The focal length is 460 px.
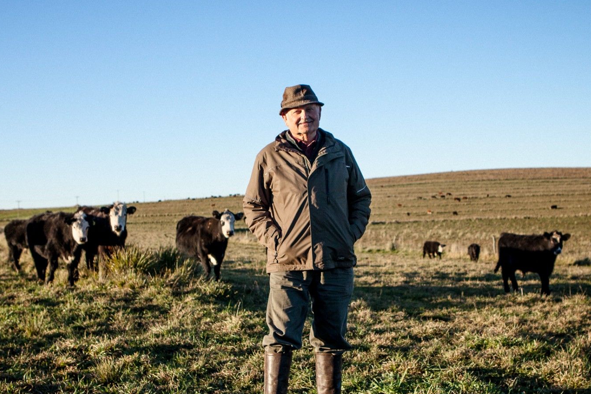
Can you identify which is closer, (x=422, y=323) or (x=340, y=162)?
(x=340, y=162)

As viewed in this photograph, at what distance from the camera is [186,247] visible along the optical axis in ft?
40.7

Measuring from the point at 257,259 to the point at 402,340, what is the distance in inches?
426

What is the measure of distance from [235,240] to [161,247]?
18.0 meters

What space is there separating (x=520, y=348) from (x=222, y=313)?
3.86m

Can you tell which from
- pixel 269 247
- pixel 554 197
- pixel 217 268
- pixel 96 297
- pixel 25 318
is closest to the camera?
pixel 269 247

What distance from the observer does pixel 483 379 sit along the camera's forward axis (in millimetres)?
4736

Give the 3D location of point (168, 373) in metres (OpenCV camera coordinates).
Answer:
(-1.26, 1.75, 4.41)

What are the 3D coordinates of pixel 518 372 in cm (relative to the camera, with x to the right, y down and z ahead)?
(229, 182, 495)

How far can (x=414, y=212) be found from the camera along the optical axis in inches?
1834

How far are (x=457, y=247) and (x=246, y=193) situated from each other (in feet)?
67.3

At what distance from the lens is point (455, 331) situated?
6.76 meters

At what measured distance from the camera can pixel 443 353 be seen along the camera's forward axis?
5427 millimetres

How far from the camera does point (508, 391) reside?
4335 mm

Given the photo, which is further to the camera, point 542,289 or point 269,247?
point 542,289

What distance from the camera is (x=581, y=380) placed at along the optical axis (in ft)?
15.3

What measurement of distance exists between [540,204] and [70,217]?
4708 cm

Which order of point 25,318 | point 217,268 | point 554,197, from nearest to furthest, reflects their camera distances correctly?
point 25,318
point 217,268
point 554,197

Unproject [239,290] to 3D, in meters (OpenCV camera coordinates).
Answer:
(-1.08, 1.77, 8.63)

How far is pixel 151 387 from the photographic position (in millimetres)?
4117

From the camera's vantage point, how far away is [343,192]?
12.0 ft

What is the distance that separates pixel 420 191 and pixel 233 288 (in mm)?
61949

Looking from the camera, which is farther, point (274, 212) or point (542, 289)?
point (542, 289)
